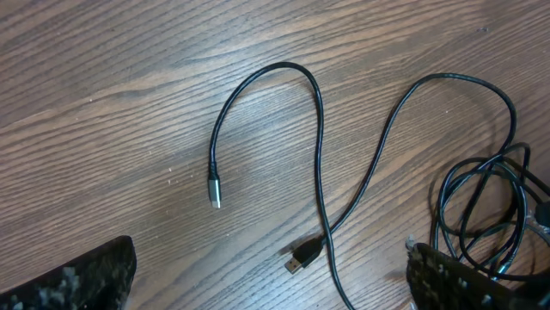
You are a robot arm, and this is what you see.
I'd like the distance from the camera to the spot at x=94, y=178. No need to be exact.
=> 24 centimeters.
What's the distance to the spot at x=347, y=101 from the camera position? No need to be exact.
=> 28 centimeters.
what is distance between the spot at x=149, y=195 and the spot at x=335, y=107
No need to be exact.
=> 19 centimeters.
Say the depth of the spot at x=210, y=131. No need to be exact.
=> 26 centimeters.
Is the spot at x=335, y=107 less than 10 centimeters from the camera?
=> No.
